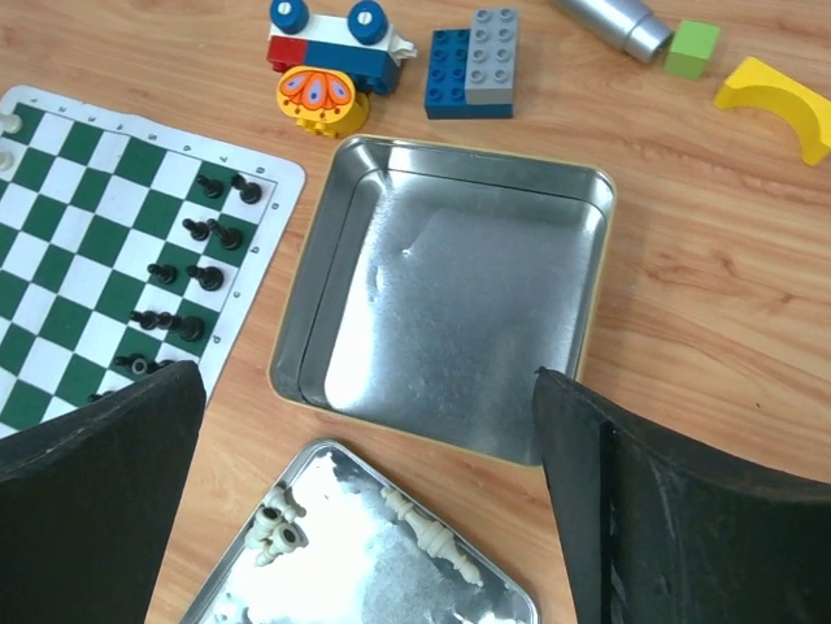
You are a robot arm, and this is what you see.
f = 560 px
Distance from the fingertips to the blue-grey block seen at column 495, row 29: 326 mm.
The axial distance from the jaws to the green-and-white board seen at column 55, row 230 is 278 mm.
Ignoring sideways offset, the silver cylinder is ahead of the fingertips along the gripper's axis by 301 mm.
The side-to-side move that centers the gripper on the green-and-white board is 285 mm left.
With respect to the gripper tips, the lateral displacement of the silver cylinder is 175 mm right.
